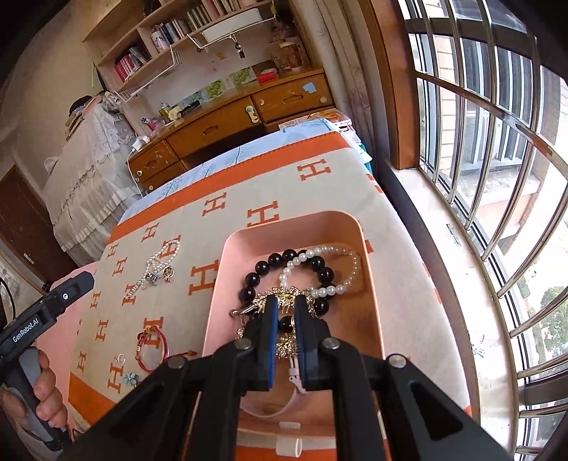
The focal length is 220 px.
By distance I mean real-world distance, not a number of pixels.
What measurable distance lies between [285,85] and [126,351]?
101.8 cm

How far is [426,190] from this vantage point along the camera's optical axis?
66.0 centimetres

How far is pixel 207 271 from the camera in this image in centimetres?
26.5

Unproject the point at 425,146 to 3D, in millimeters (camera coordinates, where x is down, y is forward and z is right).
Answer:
(-372, 639, 535)

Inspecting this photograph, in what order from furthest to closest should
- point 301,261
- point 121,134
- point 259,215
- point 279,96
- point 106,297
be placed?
point 121,134 > point 279,96 > point 106,297 > point 259,215 > point 301,261

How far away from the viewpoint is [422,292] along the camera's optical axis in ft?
0.516

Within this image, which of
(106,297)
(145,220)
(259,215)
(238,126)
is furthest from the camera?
(238,126)

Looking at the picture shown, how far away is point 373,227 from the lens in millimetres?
217

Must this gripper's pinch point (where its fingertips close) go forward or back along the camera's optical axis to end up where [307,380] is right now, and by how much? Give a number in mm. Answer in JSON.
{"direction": "back", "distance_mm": 69}

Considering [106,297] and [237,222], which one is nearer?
[237,222]

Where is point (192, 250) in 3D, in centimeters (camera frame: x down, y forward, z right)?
(0.9, 30.3, -13.7)

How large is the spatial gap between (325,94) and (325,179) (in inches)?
29.72

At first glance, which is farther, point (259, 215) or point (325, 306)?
point (259, 215)

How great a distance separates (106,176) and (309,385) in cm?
150.7

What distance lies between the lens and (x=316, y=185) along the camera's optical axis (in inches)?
11.47

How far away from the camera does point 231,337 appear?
180 mm

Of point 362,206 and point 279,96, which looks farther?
point 279,96

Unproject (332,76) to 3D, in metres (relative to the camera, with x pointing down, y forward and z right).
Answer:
(-0.708, 0.697, 0.200)

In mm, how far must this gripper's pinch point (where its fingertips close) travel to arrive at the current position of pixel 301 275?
81

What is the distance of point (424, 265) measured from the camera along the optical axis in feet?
0.562

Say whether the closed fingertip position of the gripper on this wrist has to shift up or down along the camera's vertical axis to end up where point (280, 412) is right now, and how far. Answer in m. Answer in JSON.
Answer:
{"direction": "down", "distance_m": 0.086}

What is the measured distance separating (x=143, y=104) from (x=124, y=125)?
0.234 meters

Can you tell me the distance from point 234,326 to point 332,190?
0.201 metres

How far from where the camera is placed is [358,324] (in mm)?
160

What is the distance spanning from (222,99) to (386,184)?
918 millimetres

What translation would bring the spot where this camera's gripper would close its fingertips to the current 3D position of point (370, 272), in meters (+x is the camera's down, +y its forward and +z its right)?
(-0.018, 0.009, 0.057)

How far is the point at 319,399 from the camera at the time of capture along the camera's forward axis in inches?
5.17
